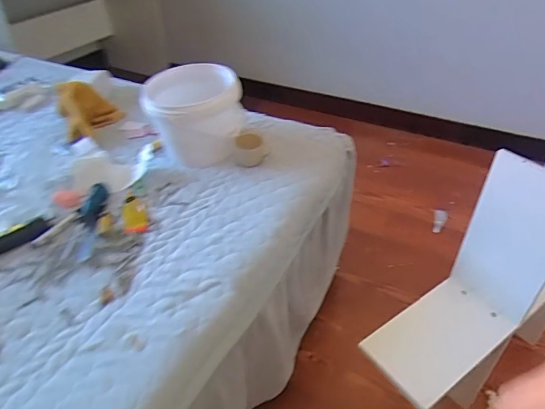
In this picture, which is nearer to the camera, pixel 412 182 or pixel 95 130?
pixel 95 130

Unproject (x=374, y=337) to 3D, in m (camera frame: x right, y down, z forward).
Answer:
(0.178, 0.232, 0.735)

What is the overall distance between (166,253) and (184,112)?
281 mm

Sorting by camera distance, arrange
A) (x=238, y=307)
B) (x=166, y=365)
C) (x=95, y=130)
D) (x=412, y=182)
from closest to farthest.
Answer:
(x=166, y=365) < (x=238, y=307) < (x=95, y=130) < (x=412, y=182)

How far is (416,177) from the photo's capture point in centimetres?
157.4

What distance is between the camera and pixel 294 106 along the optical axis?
1.98 m

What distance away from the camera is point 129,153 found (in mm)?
947

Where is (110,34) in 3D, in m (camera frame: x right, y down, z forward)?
(-0.868, -0.914, 2.255)

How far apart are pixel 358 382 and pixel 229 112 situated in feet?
2.25

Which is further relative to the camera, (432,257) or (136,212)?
(432,257)

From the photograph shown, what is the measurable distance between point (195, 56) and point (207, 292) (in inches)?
89.71

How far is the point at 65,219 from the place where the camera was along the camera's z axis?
80.5 cm

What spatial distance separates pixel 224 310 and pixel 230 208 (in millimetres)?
221

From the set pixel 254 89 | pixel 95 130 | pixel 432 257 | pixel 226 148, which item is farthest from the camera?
pixel 254 89

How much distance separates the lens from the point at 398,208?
1.46m

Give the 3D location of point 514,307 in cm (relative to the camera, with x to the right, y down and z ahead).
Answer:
(43.4, 18.5, 75.2)

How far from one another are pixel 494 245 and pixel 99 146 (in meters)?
0.86

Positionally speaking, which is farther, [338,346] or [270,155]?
[338,346]

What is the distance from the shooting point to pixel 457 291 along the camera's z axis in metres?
0.81

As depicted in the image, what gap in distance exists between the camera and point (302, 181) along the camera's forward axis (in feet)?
2.82

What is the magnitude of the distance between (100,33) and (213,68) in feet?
5.33

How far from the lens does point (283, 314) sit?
804 mm

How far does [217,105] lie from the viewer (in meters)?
0.85
